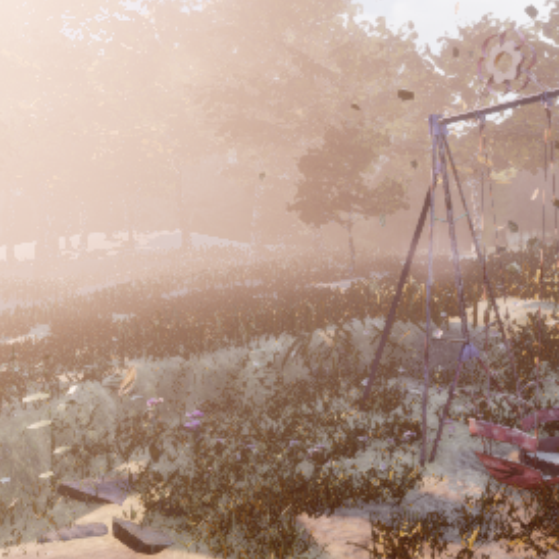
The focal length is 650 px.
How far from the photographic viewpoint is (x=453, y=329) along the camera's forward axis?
1923 centimetres

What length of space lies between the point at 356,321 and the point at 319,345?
3.50 m

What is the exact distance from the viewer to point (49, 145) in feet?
204

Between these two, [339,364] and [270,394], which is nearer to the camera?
[270,394]

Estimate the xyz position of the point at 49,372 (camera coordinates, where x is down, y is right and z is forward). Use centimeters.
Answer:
(231, -621, 1867)

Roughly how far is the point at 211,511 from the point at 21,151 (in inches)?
2240

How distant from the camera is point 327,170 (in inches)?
1478

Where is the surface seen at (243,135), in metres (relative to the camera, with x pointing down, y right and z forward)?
(-11.34, -2.78, 49.48)

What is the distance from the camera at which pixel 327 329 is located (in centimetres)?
2126

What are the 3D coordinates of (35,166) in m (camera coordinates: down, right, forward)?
(-10.58, -22.13, 58.78)

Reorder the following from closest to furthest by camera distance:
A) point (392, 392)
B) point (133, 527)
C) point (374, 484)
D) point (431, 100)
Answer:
point (133, 527)
point (374, 484)
point (392, 392)
point (431, 100)

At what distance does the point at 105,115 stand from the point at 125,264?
22.6 m

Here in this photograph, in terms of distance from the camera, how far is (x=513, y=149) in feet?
158

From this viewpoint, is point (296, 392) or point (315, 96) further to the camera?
point (315, 96)

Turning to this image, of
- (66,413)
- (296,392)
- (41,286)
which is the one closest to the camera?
(66,413)

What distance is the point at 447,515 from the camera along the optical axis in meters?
10.3

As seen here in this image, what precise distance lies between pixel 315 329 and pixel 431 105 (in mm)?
37910

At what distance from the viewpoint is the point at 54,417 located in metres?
14.9

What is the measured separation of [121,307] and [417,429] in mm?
22017

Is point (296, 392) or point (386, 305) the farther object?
point (386, 305)

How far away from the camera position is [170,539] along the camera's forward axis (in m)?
10.6

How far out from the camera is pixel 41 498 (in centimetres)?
1269

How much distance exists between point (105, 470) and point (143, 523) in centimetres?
253
